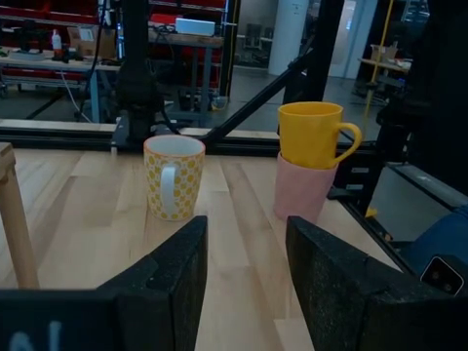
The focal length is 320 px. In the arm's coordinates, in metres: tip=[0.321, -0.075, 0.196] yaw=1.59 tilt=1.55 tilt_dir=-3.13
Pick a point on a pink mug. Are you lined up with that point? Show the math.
Pink mug: at (305, 187)
Going straight down, the gripper lands: below the picture
Error right in the picture ≈ 0.120 m
Error up in the picture ≈ 0.322 m
Picture right, in the arm's axes = (cos(yaw), sin(yaw)) = (cos(1.59), sin(1.59)) = (-0.019, 1.000)
Picture up, in the arm's axes = (-sin(yaw), cos(yaw)) = (-1.000, -0.019)
Move = error right × picture right + error up × picture up = 0.120 × (-0.019, 1.000) + 0.322 × (-1.000, -0.019) = (-0.324, 0.114) m
Target = tip + move = (0.321, -0.075) + (-0.324, 0.114) = (-0.003, 0.039) m
Length of the move = √((-0.324)² + 0.114²) = 0.343 m
Lined up (within 0.02 m)? 0.343 ≥ 0.02, so no
